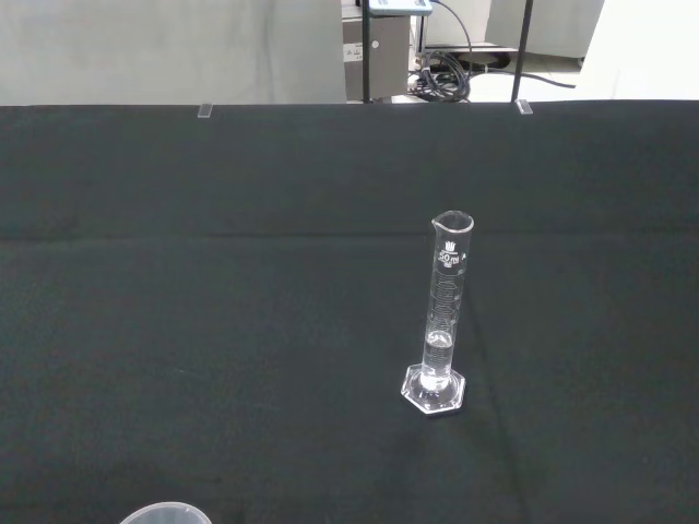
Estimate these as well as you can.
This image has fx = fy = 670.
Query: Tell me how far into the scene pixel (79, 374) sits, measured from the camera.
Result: 639 mm
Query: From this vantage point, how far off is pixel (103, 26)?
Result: 1912 mm
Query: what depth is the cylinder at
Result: 556 mm
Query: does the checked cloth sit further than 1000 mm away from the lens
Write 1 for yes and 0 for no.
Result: No checked cloth in view, so I can't say.
